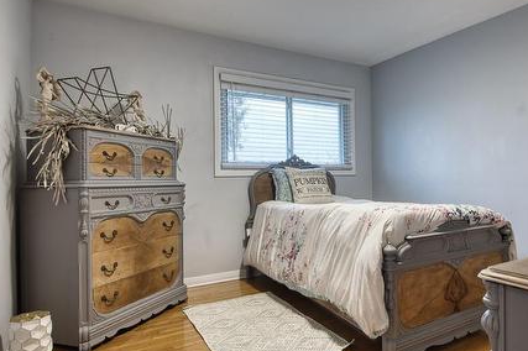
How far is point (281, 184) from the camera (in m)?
3.416
